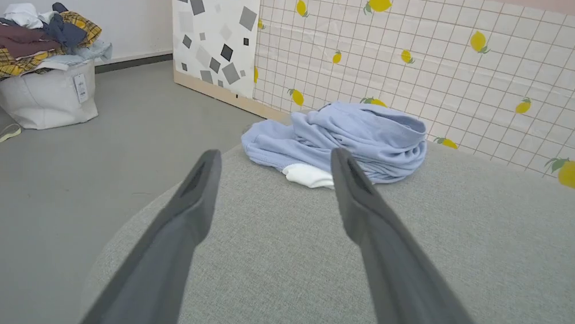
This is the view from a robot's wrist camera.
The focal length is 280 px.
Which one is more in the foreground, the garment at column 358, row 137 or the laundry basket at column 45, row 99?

the garment

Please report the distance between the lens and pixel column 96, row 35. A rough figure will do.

99 cm

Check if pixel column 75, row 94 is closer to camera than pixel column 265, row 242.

no

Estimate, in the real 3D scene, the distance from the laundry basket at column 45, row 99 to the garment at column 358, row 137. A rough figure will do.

122 cm

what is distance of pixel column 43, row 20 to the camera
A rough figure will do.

91 cm

